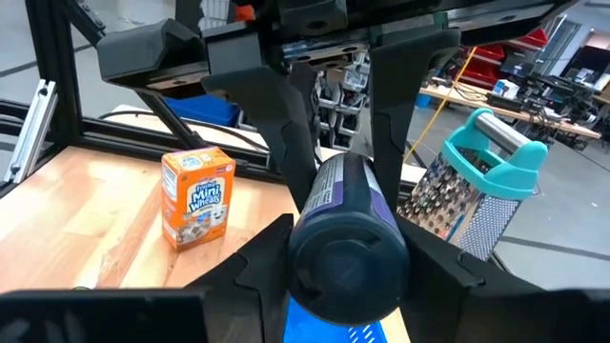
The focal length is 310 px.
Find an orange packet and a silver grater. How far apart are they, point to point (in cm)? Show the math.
Orange packet: pixel (198, 194), depth ≈ 36.1 cm
Silver grater: pixel (473, 194), depth ≈ 37.0 cm
Gap across the image ≈ 32.9 cm
Depth gap = 37.0 − 36.1 = 0.9 cm
Straight-line distance = √(gap across the image² + depth gap²) = √(32.9² + 0.9²) = 32.9 cm
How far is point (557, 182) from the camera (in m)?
3.354
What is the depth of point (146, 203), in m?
0.440
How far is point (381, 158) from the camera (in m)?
0.125
